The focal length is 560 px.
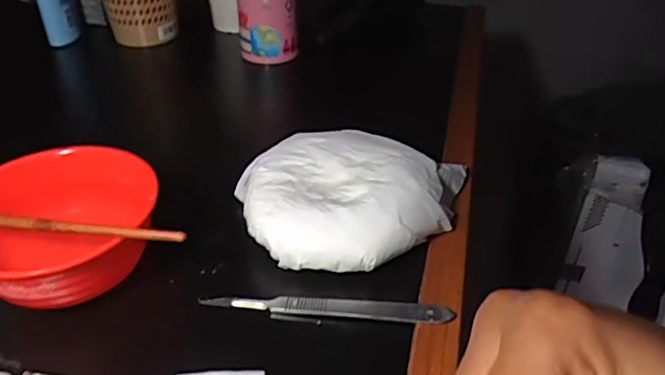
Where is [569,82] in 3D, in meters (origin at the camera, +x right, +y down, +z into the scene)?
(0.439, -0.195, 1.039)

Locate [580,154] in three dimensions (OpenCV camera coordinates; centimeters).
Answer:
(41.7, -5.6, 94.2)

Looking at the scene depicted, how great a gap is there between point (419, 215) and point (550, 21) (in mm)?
617

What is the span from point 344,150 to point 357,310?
109mm

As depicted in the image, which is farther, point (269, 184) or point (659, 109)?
point (659, 109)

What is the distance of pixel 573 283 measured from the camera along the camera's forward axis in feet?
3.517

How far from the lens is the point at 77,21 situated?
614mm

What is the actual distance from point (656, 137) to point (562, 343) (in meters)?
0.878

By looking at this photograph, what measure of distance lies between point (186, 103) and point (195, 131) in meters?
0.035

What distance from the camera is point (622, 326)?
0.162 m

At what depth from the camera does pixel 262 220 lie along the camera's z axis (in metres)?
0.333

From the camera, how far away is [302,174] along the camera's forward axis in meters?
0.357

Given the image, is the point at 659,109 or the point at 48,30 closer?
the point at 48,30

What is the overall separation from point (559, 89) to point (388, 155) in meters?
0.816

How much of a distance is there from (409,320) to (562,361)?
154mm

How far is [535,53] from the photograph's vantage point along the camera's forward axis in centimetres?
93.3

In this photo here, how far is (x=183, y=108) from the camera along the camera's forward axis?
0.658 m

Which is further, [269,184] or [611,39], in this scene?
[611,39]

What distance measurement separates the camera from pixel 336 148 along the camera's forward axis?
14.53 inches

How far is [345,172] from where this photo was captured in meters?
0.355

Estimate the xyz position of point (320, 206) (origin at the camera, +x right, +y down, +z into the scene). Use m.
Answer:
(-0.007, 0.011, 0.332)

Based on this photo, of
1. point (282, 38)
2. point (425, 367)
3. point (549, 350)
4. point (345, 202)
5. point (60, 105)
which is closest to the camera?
point (549, 350)

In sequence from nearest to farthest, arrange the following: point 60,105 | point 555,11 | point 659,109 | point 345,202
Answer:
point 345,202 → point 60,105 → point 555,11 → point 659,109
